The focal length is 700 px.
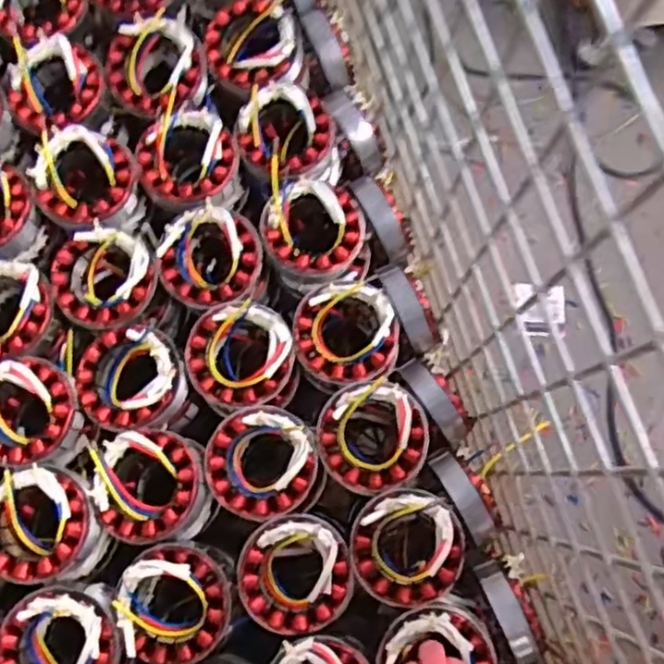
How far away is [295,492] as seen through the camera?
21.69 inches

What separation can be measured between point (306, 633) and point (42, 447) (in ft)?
0.82

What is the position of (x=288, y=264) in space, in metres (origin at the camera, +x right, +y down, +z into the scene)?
(-0.036, -0.057, 0.594)

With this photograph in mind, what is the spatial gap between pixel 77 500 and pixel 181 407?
10.9 centimetres

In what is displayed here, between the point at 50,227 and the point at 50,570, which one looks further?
the point at 50,227

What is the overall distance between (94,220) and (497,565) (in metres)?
0.44

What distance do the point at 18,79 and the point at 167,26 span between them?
0.460 ft

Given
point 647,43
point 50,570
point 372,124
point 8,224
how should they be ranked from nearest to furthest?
point 50,570, point 8,224, point 372,124, point 647,43

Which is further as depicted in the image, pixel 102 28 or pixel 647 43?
pixel 647 43

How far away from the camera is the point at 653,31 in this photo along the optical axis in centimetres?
107.3

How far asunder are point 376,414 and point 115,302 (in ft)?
0.79

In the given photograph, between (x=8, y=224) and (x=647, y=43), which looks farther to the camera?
(x=647, y=43)

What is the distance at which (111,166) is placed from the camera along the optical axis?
0.60 meters

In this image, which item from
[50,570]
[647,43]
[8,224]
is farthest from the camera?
[647,43]

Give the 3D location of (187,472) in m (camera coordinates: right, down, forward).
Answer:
(-0.112, 0.109, 0.546)

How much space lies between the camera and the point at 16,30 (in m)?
0.62

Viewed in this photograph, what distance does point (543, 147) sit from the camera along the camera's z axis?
1074mm

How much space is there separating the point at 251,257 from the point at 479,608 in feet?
1.15

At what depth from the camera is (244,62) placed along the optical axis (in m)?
0.62

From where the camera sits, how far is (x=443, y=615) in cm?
52.1

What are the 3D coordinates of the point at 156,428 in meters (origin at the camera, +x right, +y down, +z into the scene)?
(-0.143, 0.079, 0.573)

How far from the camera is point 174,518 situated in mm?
536

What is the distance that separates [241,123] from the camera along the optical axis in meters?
0.61
